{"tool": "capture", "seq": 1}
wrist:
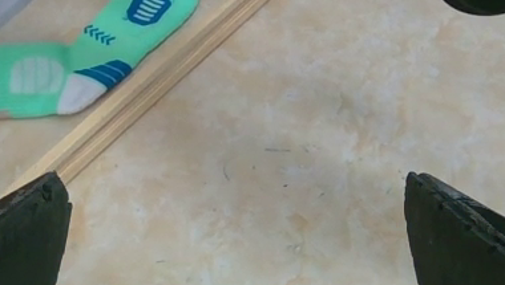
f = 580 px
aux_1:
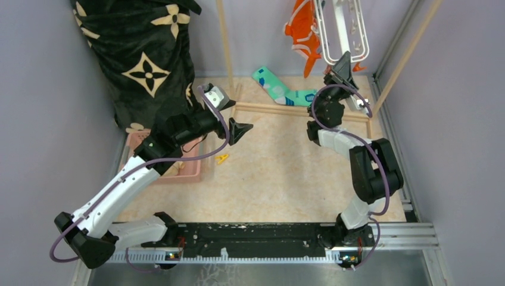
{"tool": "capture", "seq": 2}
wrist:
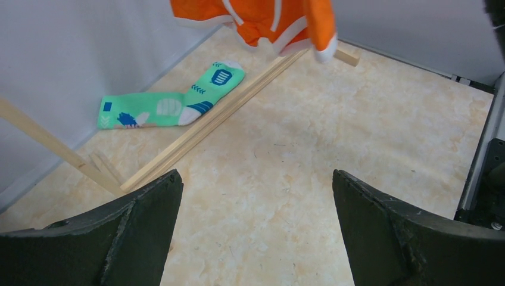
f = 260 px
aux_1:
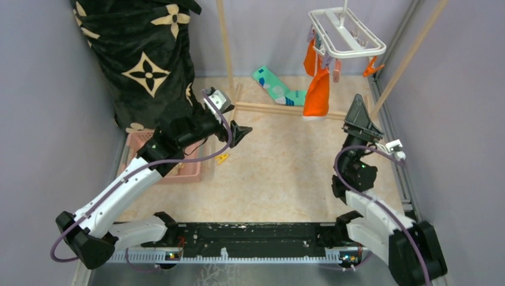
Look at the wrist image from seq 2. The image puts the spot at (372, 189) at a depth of 0.111 m.
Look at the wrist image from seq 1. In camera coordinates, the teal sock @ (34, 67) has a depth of 0.598 m.
